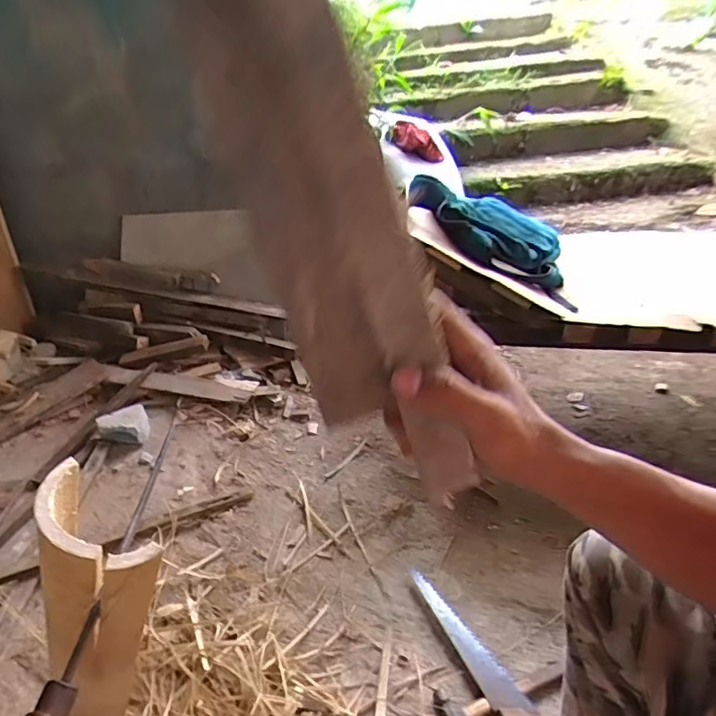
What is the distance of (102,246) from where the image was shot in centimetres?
219.1

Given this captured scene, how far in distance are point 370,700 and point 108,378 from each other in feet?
3.858

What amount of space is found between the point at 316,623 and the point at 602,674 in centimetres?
53.8

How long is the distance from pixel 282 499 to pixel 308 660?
1.354 feet

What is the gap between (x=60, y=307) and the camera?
181.1cm

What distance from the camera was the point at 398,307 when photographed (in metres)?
0.286

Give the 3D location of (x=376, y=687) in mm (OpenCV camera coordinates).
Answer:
(26, 538, 828)

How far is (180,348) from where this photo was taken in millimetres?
1602

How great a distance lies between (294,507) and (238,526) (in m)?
0.138

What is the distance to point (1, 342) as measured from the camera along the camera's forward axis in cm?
152.6

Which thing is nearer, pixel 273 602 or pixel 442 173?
pixel 273 602

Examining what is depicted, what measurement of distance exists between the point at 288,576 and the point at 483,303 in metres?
0.701

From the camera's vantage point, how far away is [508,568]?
107.4cm

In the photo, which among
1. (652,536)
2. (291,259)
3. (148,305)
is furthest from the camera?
(148,305)

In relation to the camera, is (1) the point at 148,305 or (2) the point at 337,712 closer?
(2) the point at 337,712

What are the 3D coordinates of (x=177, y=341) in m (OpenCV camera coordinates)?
(-0.593, -0.048, 1.661)

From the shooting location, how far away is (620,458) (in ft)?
1.154

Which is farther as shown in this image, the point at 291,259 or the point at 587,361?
the point at 587,361

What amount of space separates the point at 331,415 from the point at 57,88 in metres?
2.031

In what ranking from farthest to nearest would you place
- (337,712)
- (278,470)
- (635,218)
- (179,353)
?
(635,218) > (179,353) > (278,470) > (337,712)

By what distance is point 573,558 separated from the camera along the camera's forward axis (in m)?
0.559

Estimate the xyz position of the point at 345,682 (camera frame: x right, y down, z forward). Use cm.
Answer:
(-2.4, 53.6, 82.9)

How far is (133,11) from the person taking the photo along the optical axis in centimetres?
147.9
